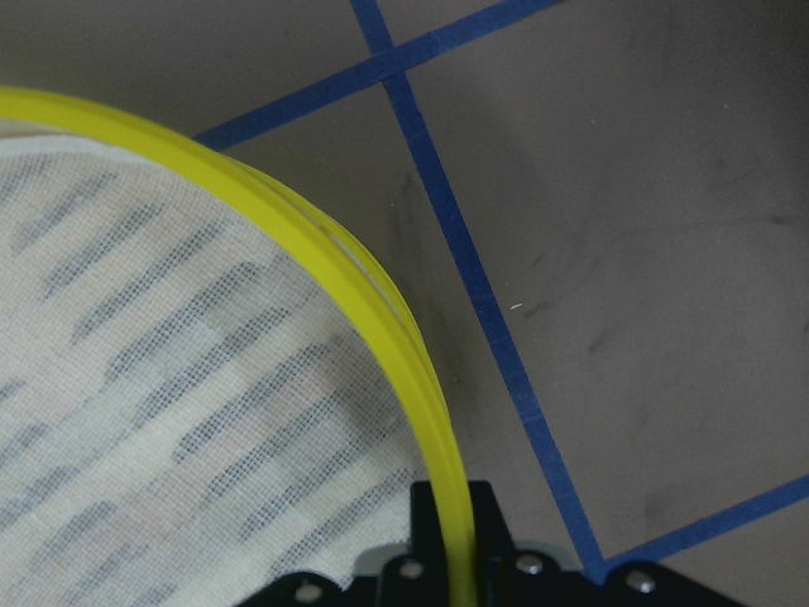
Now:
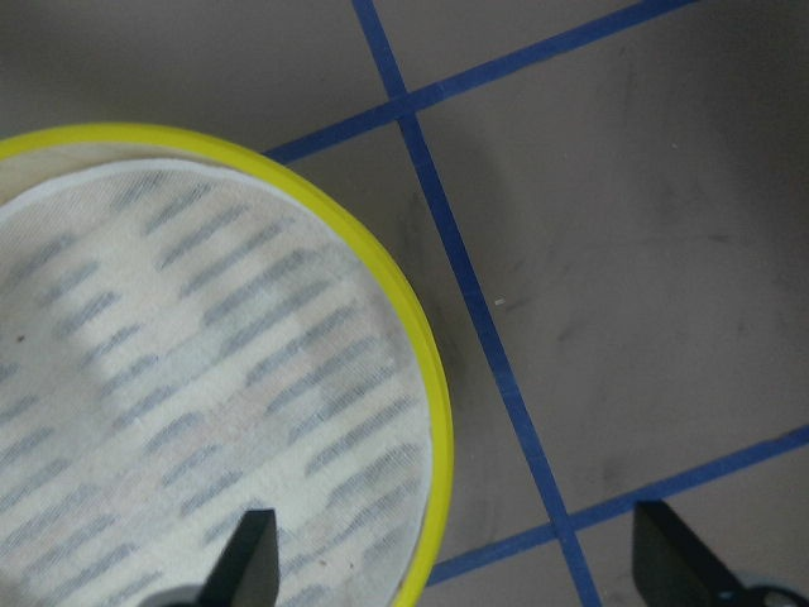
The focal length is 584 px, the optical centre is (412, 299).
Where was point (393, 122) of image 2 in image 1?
[378, 83]
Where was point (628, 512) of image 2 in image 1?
[677, 554]
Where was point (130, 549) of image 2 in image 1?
out of view
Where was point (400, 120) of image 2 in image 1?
[386, 82]
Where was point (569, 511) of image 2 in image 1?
[605, 555]
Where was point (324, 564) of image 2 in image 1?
out of view
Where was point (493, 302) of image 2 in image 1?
[509, 308]
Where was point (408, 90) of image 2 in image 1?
[396, 43]
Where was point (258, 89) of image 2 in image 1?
[205, 46]
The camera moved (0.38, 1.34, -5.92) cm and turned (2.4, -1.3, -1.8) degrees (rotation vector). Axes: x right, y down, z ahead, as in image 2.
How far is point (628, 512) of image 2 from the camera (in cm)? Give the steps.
In image 1: (677, 554)
Lens distortion: small
Corrected for the turn = (677, 554) rotated by (-2.4, 1.3, 1.8) degrees = (690, 595)
Disparity in y = 595 - 512 = 83 px
Pixels from centre = 595 - 299 = 296 px
Depth = (focal length × move down - pixels from centre × move ahead) / disparity = (584 × 1.34 - 296 × (-5.92)) / 83 = (782.56 - (-1752.32)) / 83 = 2534.88 / 83 = 30.5 cm
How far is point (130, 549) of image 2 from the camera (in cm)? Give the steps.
In image 1: out of view, so can't triangulate
Depth by eye ≈ 22.6 cm
